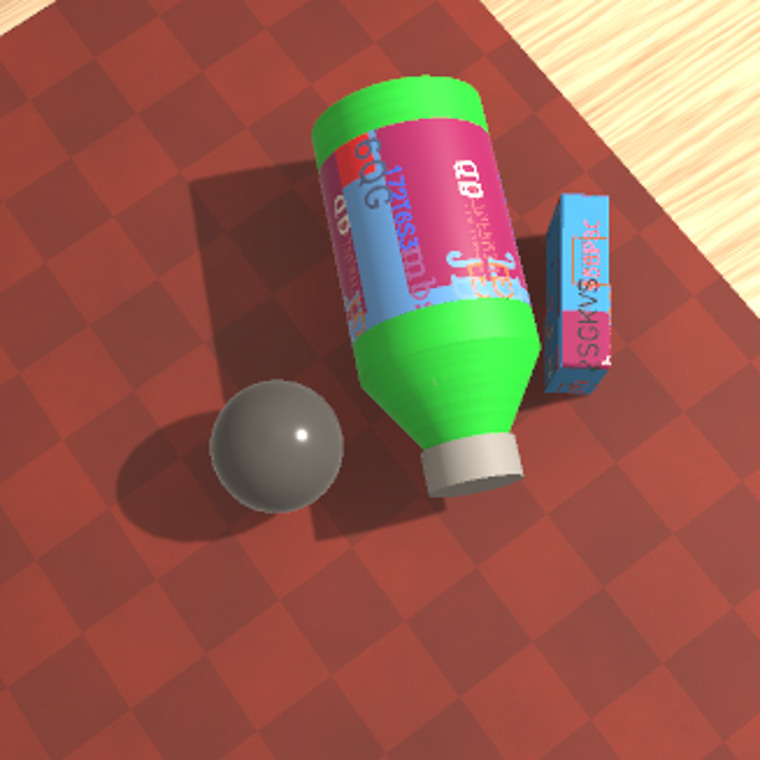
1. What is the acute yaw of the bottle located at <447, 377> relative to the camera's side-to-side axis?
79 deg
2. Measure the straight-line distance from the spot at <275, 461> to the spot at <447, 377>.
0.058 m
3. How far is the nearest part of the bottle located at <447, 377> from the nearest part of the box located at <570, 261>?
0.005 m
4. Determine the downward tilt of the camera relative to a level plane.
76 deg
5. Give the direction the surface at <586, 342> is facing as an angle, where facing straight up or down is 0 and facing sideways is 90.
0 deg
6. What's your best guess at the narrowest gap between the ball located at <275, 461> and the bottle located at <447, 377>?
0.012 m
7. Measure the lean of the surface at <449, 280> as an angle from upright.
85 deg
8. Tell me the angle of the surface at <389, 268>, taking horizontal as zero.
30 deg
